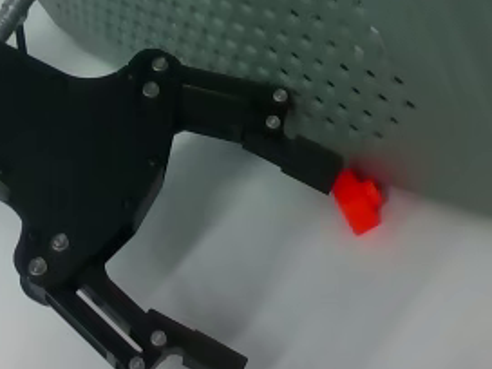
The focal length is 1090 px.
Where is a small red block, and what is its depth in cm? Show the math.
Position in the image: (360, 199)
Edges: (344, 168), (374, 228)
Size in the image = √((374 − 344)² + (228 − 168)²) = 67 px
True size ≈ 2.2 cm
Depth = focal length × true size / size in the image = 1090 × 2.2 / 67 = 35.8 cm
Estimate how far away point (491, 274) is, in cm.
34.2
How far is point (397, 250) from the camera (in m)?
0.36
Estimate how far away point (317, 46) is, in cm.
33.1
